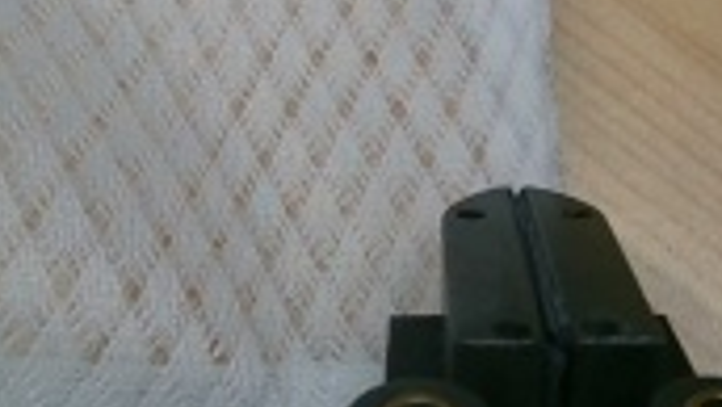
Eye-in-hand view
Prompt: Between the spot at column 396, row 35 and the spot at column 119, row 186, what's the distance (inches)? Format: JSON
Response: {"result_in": 1.8}

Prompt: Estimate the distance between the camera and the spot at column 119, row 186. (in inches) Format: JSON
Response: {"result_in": 4.8}

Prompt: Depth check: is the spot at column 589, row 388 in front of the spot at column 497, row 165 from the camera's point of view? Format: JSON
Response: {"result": true}

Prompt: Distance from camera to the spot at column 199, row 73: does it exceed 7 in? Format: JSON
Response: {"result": false}

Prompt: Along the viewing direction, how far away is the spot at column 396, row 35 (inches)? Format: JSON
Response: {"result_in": 5.3}

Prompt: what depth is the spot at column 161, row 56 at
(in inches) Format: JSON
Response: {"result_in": 5.3}

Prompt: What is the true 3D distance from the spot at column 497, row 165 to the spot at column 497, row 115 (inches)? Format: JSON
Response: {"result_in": 0.6}

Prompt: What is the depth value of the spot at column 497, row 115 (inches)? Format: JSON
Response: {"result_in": 5.0}

